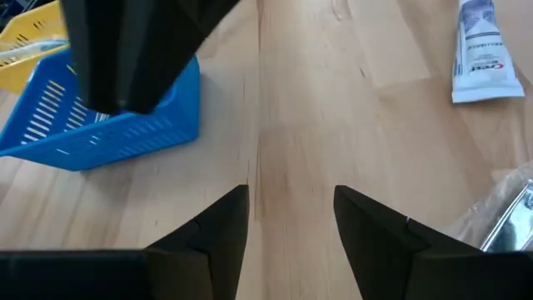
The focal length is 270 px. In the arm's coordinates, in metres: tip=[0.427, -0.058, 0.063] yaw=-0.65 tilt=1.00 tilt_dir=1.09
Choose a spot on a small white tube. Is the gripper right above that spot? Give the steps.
Small white tube: at (485, 80)
Spot straight below the gripper: (313, 246)
Offset right in the image ~ 0.122 m
Offset up in the image ~ 0.090 m
Image right, in the arm's axes = (cos(yaw), sin(yaw)) = (cos(-0.65), sin(-0.65)) = (0.796, -0.605)
Image up, in the arm's axes = (-sin(yaw), cos(yaw)) = (0.605, 0.796)
Move = offset right * image right + offset up * image up = 0.122 * (0.796, -0.605) + 0.090 * (0.605, 0.796) = (0.152, -0.002) m
Goal = tip + move = (0.427, -0.058) + (0.152, -0.002) = (0.579, -0.060) m
Length of the move = sqrt(0.152**2 + (-0.002)**2) = 0.152 m
Lined up (within 0.02 m)? 0.152 >= 0.02, so no
